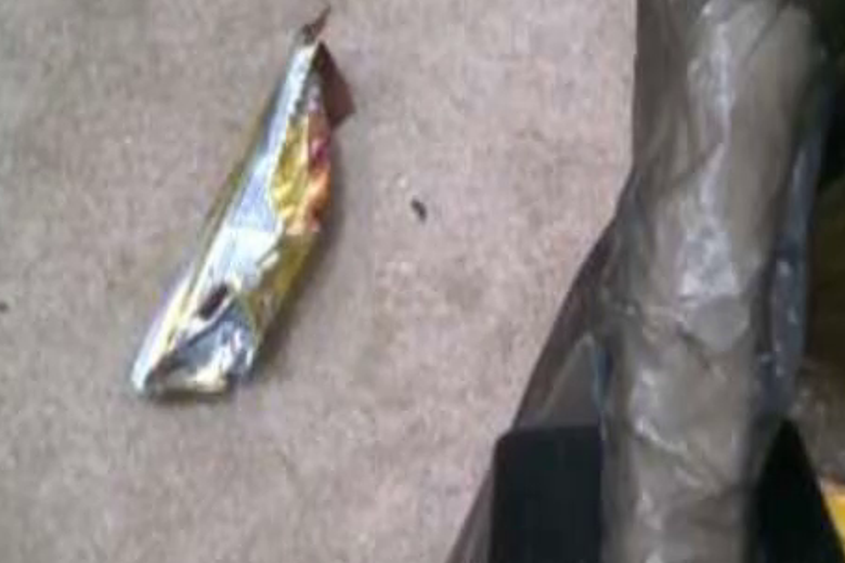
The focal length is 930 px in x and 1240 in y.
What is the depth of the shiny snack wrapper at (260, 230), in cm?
48.6
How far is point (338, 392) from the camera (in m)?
0.457
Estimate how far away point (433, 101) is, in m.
0.569
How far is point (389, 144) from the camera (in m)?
0.547
